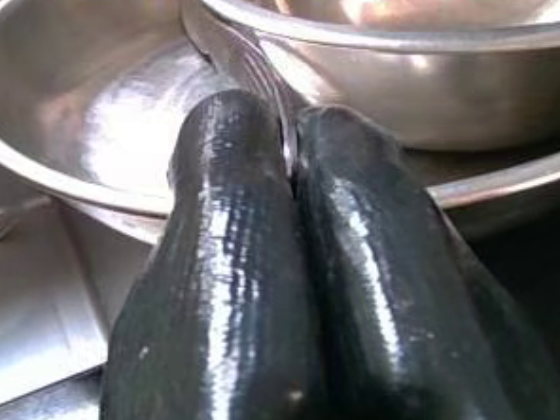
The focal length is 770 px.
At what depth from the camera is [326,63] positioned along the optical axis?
0.16 m

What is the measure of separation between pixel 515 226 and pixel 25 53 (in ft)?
0.46

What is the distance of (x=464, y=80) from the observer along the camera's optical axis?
0.15m

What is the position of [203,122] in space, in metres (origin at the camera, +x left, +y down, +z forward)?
(0.009, -0.010, 0.088)

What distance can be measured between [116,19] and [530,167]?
156mm

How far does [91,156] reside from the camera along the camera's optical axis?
198 millimetres

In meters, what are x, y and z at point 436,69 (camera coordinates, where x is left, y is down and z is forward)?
(-0.030, -0.028, 0.152)

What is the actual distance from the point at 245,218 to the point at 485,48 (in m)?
0.09

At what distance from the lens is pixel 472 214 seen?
13.3 centimetres

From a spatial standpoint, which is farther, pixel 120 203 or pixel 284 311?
pixel 120 203

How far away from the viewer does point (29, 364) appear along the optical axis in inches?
18.81

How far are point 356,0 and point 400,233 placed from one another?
162 millimetres

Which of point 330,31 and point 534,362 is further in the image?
point 330,31

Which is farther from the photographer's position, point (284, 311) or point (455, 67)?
point (455, 67)

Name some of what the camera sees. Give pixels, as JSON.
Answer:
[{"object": "spoon", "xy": [241, 55]}]

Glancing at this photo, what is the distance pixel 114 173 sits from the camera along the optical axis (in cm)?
19.1

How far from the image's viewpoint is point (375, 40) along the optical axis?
0.15m

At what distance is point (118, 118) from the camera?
213mm
